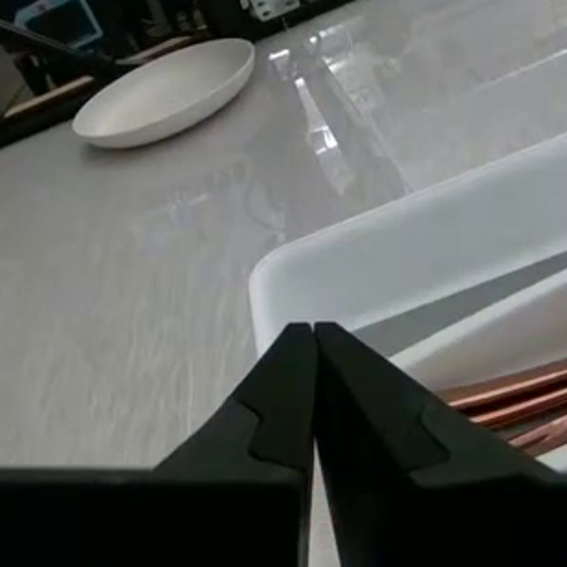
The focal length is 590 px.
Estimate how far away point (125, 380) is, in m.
0.305
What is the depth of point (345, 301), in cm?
26.8
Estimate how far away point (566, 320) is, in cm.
21.0
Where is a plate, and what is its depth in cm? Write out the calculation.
Pixel: (171, 92)
Endpoints: (80, 135), (254, 56)
Apparent size = sqrt((254 - 80)**2 + (135 - 56)**2) = 191 px
Real size ~ 18.6 cm
Depth = focal length * real size / apparent size = 590 * 18.6 / 191 = 57.5 cm
